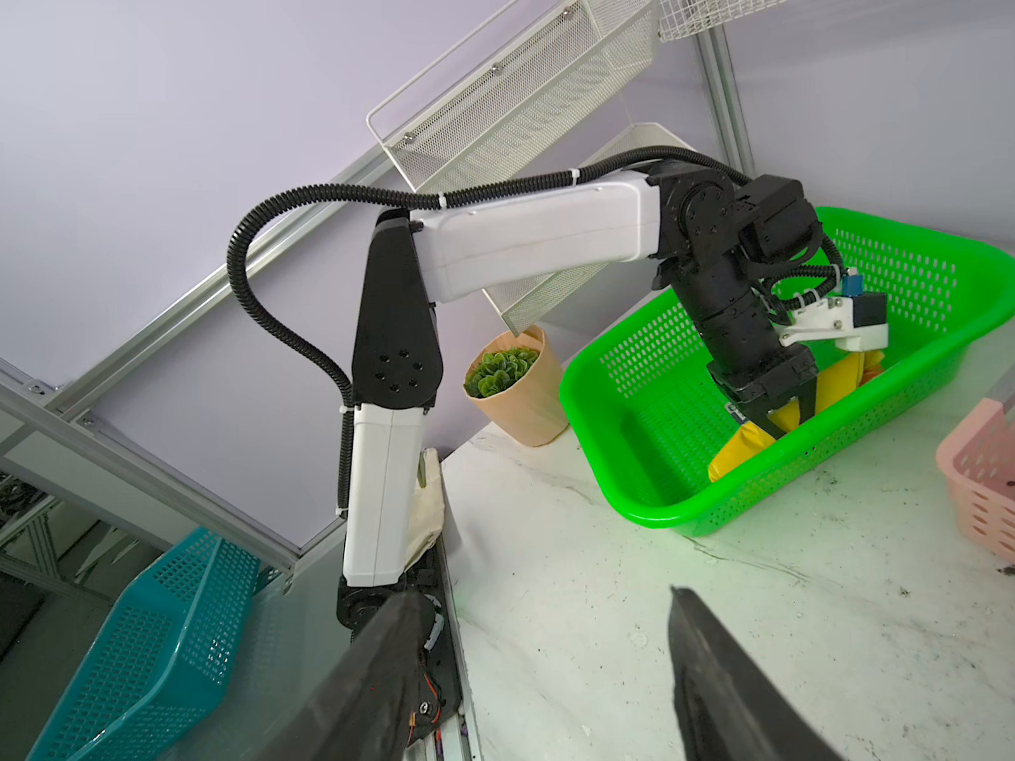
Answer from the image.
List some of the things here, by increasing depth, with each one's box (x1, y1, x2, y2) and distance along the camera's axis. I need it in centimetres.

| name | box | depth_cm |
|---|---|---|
| white wire basket | [367, 0, 658, 191] | 56.3 |
| potted green plant | [464, 325, 568, 446] | 58.9 |
| teal plastic basket | [28, 529, 261, 761] | 73.4 |

